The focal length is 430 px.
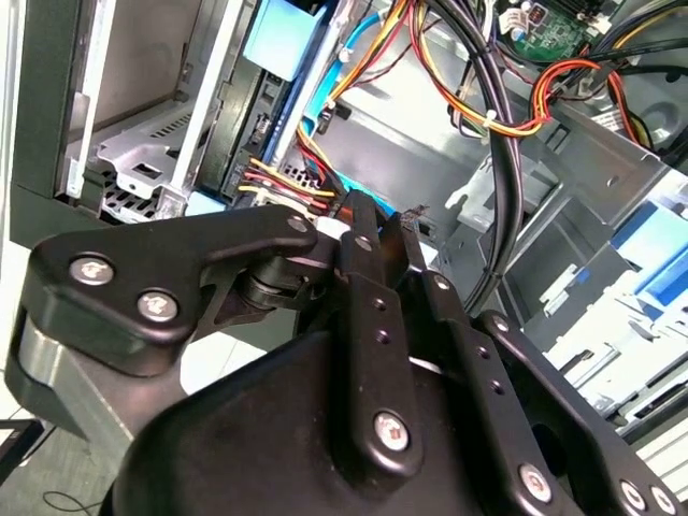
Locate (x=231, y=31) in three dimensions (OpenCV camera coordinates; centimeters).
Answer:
(-4.4, -8.9, 16.8)

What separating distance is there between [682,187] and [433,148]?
0.19 meters

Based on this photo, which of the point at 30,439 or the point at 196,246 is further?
the point at 30,439

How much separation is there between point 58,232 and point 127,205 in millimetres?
35

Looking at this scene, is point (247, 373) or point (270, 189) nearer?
point (247, 373)

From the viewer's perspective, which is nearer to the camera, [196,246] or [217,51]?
[196,246]

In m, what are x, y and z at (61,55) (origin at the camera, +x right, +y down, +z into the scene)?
(-0.107, -0.076, 0.160)

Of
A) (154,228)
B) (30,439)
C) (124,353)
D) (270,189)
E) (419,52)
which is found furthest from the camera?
(30,439)

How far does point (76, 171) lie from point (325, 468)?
18.9 cm

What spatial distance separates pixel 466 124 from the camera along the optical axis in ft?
0.94

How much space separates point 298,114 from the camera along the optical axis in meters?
0.19

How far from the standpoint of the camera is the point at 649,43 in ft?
0.86

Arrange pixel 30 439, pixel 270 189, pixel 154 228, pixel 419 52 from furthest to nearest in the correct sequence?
pixel 30 439 > pixel 419 52 > pixel 270 189 > pixel 154 228

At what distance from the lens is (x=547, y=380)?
103mm

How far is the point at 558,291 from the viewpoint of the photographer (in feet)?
0.66

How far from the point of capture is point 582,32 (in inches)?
10.84

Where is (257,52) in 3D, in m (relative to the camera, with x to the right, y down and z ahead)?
(-0.034, -0.081, 0.168)

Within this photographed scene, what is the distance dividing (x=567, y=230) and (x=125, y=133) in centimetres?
23.8

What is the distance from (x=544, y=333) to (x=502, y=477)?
0.15m

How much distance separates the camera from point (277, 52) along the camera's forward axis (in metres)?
0.17

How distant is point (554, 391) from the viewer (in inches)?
3.92

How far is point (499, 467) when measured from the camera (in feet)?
0.22
